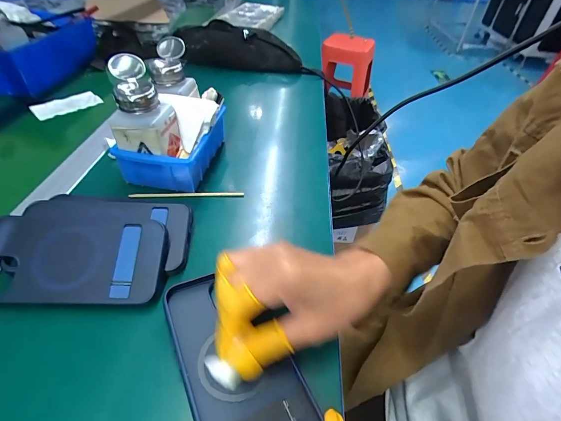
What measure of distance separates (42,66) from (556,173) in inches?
27.16

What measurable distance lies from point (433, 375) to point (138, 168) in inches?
14.40

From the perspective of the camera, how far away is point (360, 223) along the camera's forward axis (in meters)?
0.815

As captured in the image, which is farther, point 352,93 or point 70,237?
point 352,93

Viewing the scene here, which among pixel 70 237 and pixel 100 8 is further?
pixel 100 8

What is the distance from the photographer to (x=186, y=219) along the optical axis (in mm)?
309

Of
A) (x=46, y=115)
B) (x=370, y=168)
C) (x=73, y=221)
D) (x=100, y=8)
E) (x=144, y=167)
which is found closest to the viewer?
(x=73, y=221)

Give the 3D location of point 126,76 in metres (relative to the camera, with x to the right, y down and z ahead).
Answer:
(-0.157, -0.136, 0.311)

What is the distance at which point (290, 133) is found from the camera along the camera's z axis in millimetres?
499

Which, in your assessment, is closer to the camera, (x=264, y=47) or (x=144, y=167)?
(x=144, y=167)

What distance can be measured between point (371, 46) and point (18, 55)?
5.519ft

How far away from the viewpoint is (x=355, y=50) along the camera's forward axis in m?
1.667

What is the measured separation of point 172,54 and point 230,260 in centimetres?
27.2

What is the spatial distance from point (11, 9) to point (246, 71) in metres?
0.423

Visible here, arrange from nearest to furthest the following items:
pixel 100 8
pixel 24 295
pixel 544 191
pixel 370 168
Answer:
pixel 544 191 → pixel 24 295 → pixel 370 168 → pixel 100 8

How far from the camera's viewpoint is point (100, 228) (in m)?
0.274

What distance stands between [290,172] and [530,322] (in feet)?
0.994

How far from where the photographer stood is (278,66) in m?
0.650

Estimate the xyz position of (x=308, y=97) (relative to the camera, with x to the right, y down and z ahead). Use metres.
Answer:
(0.056, -0.226, 0.601)

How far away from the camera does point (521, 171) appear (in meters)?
0.168

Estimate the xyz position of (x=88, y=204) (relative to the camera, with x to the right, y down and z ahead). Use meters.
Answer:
(-0.187, -0.006, 0.301)

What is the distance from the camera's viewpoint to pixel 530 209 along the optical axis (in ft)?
0.537

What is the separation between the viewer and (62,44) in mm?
557
